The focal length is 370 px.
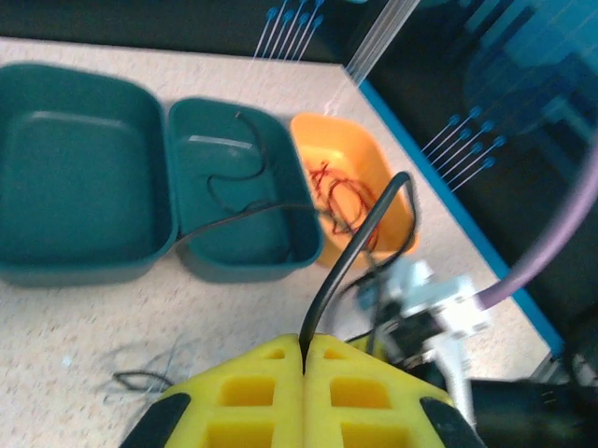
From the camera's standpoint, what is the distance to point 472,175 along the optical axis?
2.370 feet

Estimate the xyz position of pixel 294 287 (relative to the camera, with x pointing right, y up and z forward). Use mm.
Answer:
(-5, -80, 450)

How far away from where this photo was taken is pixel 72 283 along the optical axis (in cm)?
31.7

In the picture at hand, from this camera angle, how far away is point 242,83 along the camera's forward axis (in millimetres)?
628

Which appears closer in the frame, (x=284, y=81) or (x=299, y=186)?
(x=299, y=186)

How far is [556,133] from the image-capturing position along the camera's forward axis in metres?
0.600

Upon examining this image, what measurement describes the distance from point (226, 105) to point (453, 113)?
18.85 inches

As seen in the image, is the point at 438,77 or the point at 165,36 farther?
the point at 438,77

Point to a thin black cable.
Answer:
[360, 238]

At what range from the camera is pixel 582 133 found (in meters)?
0.574

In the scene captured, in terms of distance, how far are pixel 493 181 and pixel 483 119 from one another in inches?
4.67

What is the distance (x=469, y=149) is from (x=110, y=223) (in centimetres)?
64.8

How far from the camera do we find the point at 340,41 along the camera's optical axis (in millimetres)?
775

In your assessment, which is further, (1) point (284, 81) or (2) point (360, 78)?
(2) point (360, 78)

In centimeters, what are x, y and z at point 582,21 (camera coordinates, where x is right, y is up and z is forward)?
(42.9, 30.5, 54.6)

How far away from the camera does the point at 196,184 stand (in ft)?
1.517

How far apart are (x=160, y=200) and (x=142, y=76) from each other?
0.813 ft

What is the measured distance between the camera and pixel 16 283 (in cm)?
30.4
